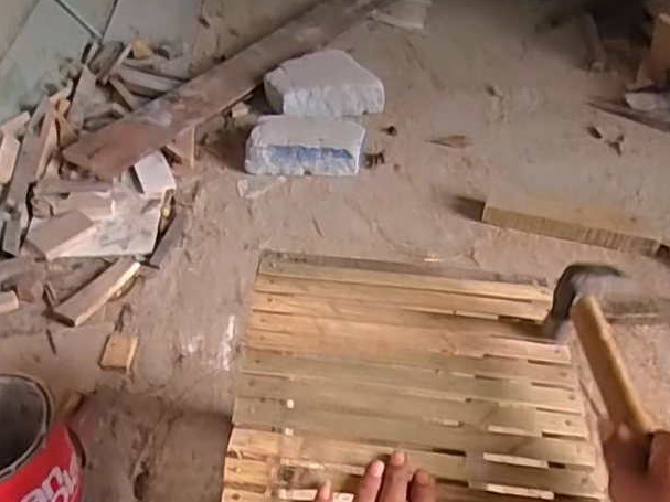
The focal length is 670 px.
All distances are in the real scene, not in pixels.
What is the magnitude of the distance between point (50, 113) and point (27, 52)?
0.606ft

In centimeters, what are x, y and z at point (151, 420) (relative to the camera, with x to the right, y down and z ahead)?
(-23.7, 21.9, 85.1)

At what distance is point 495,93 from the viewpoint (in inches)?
57.26

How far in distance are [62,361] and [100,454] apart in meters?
0.15

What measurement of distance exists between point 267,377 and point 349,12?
4.465 ft

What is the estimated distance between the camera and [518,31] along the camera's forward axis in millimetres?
1675

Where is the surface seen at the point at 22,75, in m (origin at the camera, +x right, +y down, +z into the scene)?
(-0.627, -0.352, 1.303)

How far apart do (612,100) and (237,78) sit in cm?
77.3

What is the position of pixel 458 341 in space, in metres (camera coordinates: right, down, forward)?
(0.100, 0.074, 0.561)

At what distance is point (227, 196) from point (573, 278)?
0.77 metres

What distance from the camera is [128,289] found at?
1.01 metres

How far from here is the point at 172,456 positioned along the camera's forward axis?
0.82 meters

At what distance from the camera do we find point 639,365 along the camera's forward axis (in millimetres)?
948

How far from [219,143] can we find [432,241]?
0.48 meters

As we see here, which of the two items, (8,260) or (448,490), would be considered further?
(8,260)

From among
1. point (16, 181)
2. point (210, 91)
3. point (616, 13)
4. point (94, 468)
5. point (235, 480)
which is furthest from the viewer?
point (616, 13)

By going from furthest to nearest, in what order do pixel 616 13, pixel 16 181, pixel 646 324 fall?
pixel 616 13 > pixel 16 181 > pixel 646 324

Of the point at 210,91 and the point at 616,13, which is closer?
the point at 210,91

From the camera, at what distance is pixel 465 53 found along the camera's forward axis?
1592 millimetres

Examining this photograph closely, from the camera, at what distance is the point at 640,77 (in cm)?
149.8

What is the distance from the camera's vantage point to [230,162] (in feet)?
4.23

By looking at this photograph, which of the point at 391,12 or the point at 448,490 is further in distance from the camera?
the point at 391,12

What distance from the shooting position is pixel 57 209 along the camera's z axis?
3.688 feet
